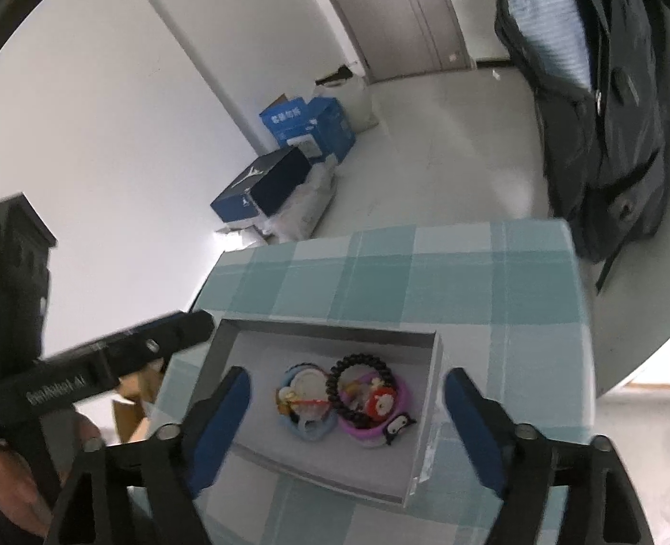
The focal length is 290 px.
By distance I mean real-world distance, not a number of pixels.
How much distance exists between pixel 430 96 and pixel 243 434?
74.66 inches

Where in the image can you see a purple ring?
(370, 433)

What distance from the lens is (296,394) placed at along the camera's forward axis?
0.697 ft

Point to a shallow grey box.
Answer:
(255, 347)

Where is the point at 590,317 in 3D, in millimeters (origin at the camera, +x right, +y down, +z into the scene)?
(553, 87, 454)

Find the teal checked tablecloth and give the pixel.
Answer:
(484, 275)

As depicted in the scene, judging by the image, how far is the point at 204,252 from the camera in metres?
1.09

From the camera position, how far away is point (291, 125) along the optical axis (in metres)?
1.23

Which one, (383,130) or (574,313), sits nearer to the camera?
(574,313)

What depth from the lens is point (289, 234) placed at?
103.7 centimetres

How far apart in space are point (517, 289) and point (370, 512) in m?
0.20

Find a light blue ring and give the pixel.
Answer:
(310, 430)

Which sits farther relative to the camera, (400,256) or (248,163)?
(248,163)

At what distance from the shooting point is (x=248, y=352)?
26.3 cm

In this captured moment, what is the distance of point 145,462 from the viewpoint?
0.172 ft

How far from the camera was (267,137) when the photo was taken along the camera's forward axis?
132.9cm

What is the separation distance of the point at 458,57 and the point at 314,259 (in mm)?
2249

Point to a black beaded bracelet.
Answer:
(360, 380)

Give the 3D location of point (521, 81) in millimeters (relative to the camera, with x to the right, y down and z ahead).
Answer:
(1120, -1209, 1260)

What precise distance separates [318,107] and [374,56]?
4.078 feet

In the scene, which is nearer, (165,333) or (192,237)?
(165,333)

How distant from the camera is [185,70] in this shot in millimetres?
875
